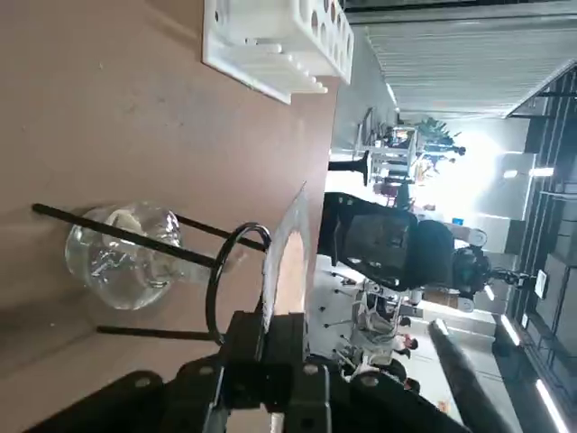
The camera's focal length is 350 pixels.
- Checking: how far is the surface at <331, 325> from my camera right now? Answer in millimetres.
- 4382 mm
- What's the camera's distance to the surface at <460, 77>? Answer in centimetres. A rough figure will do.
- 445 cm
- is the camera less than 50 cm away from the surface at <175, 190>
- yes
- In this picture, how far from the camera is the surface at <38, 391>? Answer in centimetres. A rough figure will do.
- 24 cm
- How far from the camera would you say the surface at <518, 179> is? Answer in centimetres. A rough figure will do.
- 529 cm
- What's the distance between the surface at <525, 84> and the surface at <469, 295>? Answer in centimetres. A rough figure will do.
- 370 cm
